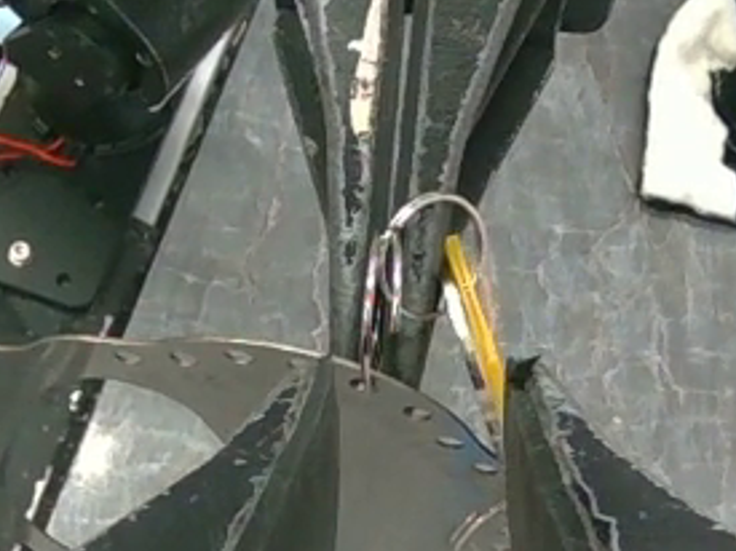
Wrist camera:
### what is distance between the spot at <475, 469> and the spot at <461, 89>
Use mm.
54

### I'm checking: the spot at <453, 279> further than 85 mm from the camera?
yes

### Which one is farther, camera-wise: the spot at <461, 89> or the spot at <202, 549>?
spot at <461, 89>

### How far is the spot at <705, 346> from where the picture was taken (mm)?
576

### Depth of the spot at <475, 469> from the viewer (mm)?
167

### Quick one: depth of the spot at <378, 493> (mm)?
171

### Checking: how far is the spot at <44, 204> from my camera right now (mm)?
507

